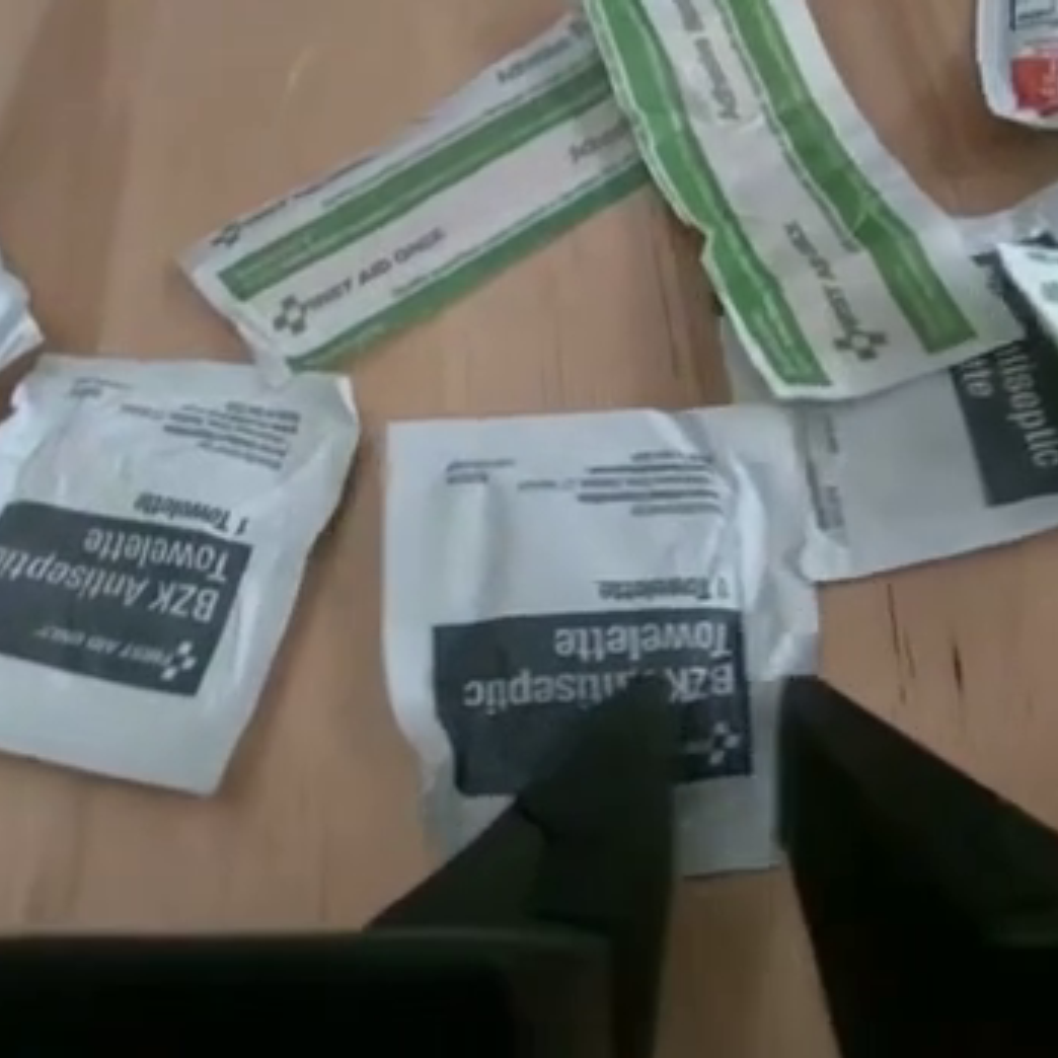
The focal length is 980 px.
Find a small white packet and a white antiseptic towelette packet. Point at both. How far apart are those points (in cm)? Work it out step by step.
Small white packet: pixel (65, 633), depth ≈ 11.5 cm
White antiseptic towelette packet: pixel (594, 530), depth ≈ 11.6 cm
Offset in the image plane ≈ 6.3 cm
Depth offset = 11.6 − 11.5 = 0.1 cm
Distance = √(offset in the image plane² + depth offset²) = √(6.3² + 0.1²) = 6.3 cm
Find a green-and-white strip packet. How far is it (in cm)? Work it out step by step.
Pixel: (351, 259)
Edge pixels: (237, 326), (611, 97)
Apparent size = √((611 − 237)² + (326 − 97)²) = 439 px
Physical size ≈ 6.4 cm
Distance = focal length × physical size / apparent size = 980 × 6.4 / 439 = 14.3 cm
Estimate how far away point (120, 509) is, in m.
0.12
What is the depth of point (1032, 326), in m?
0.12
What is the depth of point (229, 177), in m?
0.15
